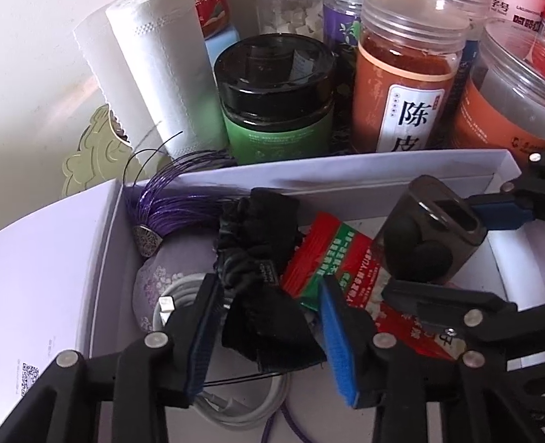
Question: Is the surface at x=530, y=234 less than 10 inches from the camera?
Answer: yes

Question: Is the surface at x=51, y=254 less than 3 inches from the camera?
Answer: no

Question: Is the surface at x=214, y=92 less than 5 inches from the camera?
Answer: no

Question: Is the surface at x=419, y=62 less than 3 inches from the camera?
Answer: no

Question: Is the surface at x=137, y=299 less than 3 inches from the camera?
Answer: no

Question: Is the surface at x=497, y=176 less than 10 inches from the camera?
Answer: yes

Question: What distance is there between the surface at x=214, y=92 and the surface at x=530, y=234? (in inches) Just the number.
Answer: 9.6

